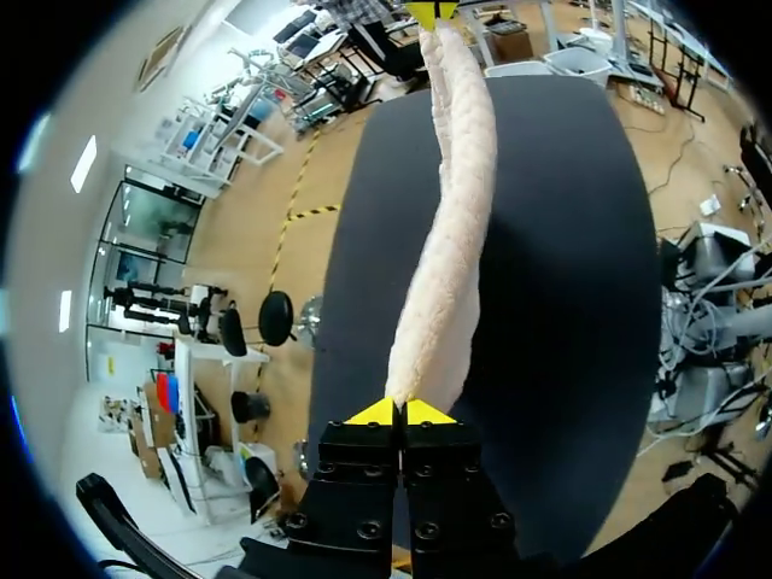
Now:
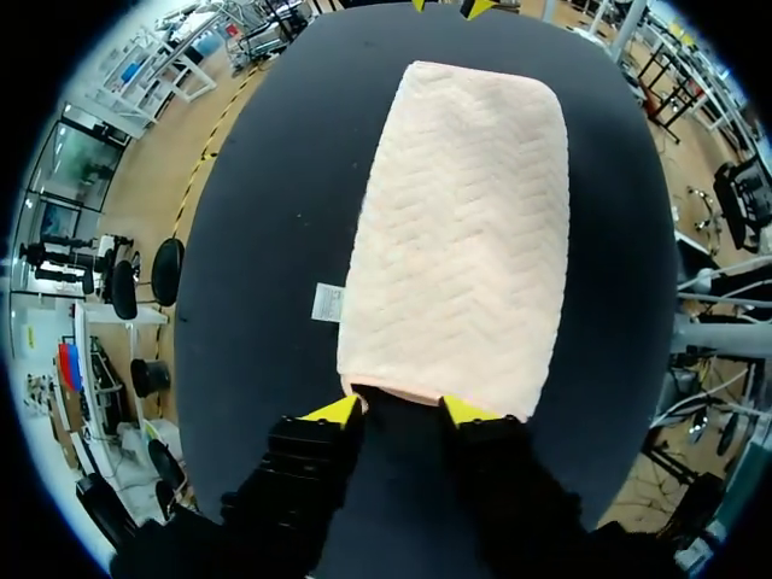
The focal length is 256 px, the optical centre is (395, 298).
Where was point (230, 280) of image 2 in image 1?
[361, 323]
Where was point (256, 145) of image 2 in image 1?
[362, 237]
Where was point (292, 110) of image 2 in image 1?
[380, 211]
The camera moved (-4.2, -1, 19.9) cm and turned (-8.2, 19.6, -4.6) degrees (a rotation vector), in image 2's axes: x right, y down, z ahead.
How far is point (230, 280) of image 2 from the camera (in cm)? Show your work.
Match in image 1: (361, 323)
Lens distortion: too large to triangulate
Depth: about 25.2 cm
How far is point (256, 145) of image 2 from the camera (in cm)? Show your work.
Match in image 1: (362, 237)
Lens distortion: too large to triangulate
Depth: about 26.2 cm
